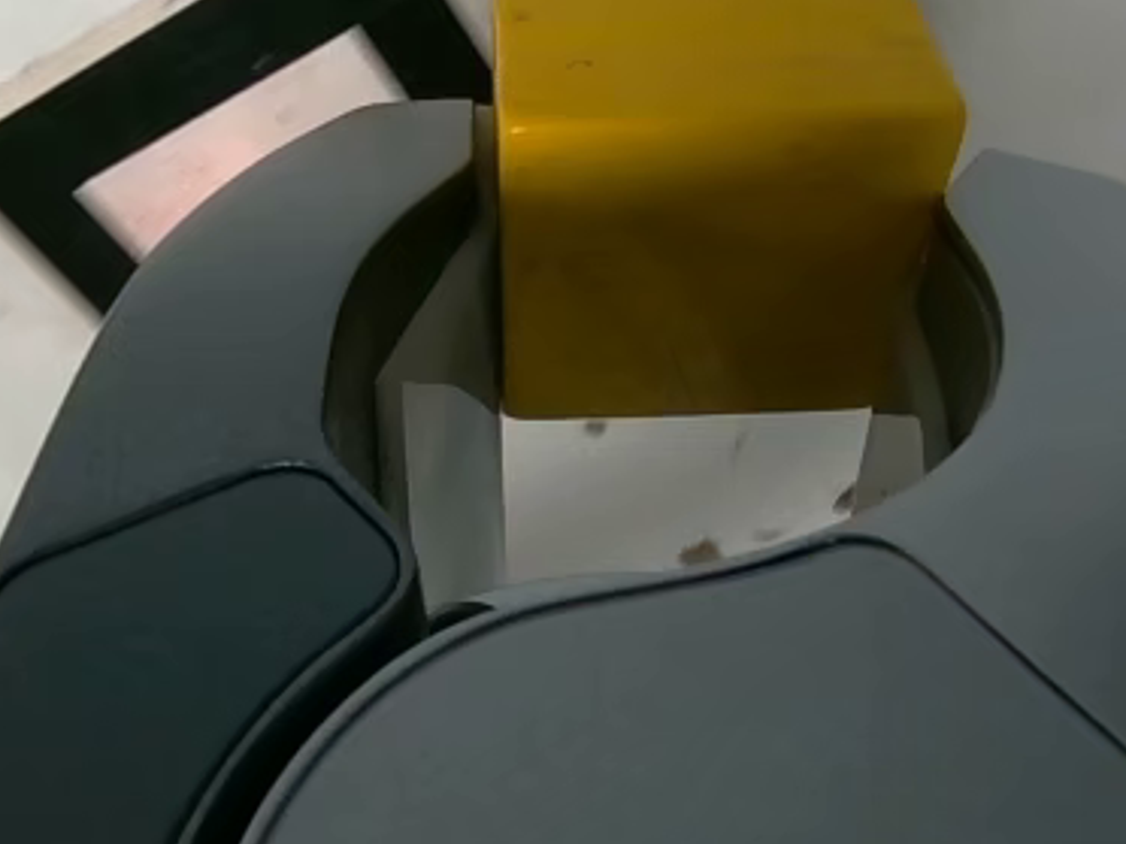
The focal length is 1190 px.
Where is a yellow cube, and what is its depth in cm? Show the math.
Pixel: (727, 98)
Edge pixels: (501, 158), (955, 151)
Apparent size = √((955 - 501)² + (158 - 151)²) = 454 px
Real size ≈ 3.7 cm
Distance = focal length · real size / apparent size = 1190 · 3.7 / 454 = 9.7 cm
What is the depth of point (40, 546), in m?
0.07
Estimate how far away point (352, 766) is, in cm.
5.7
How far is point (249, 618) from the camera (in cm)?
6.8
